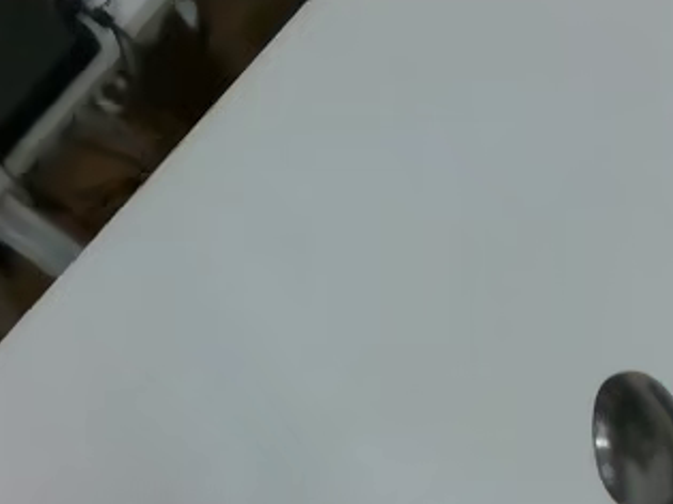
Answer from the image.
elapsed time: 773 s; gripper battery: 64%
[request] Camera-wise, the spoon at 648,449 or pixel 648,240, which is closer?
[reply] spoon at 648,449
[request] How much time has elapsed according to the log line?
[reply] The elapsed time is 773 s.
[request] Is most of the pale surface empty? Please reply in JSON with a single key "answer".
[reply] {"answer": "yes"}
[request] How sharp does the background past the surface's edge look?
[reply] It looks dark and blurry, with little clear detail.
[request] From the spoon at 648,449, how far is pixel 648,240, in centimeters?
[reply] 31.1
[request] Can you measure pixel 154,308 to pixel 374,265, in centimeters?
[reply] 18.2
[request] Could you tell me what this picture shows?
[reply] A mostly bare, pale white surface runs diagonally across the view, with the rounded end of a shiny metal utensil like a spoon at the lower right and a dark, cluttered area beyond the edge at the upper left.
